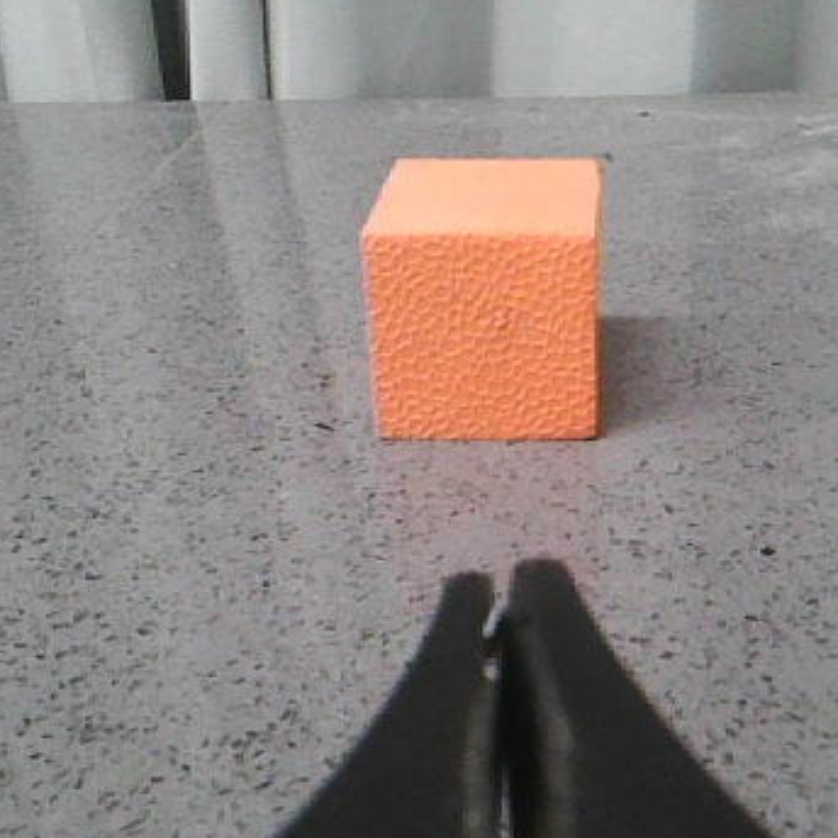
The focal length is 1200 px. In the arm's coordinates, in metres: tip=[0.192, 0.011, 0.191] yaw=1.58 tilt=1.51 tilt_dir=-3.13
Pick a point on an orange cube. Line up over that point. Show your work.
Orange cube: at (488, 300)
Going straight down, the gripper lands: below the picture
Error right in the picture ~ -0.010 m
Error up in the picture ~ 0.187 m
Picture right, in the arm's axes = (cos(yaw), sin(yaw)) = (cos(1.58), sin(1.58)) = (-0.009, 1.000)
Picture up, in the arm's axes = (-sin(yaw), cos(yaw)) = (-1.000, -0.009)
Move = error right * picture right + error up * picture up = -0.010 * (-0.009, 1.000) + 0.187 * (-1.000, -0.009) = (-0.187, -0.012) m
Target = tip + move = (0.192, 0.011) + (-0.187, -0.012) = (0.005, -0.001) m
Distance to move = sqrt((-0.187)**2 + (-0.012)**2) = 0.187 m
Lined up before the move (within 0.02 m)? 0.187 >= 0.02, so no
